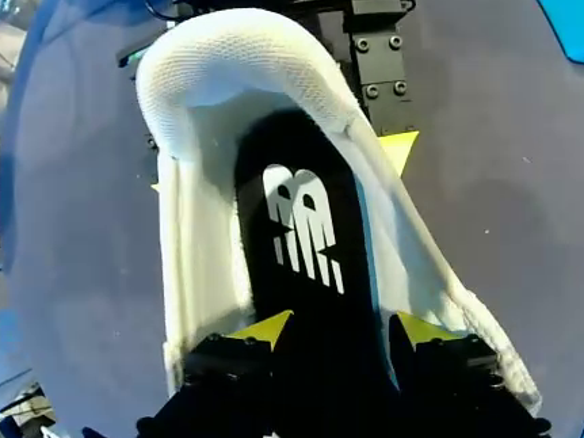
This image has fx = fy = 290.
camera to the surface at (331, 176) longer than camera to the surface at (535, 205)? no
What is the depth value of the surface at (243, 301)? Round it. 0.12 m
Estimate depth: the black insole at (306, 229). Round it. 0.12 m
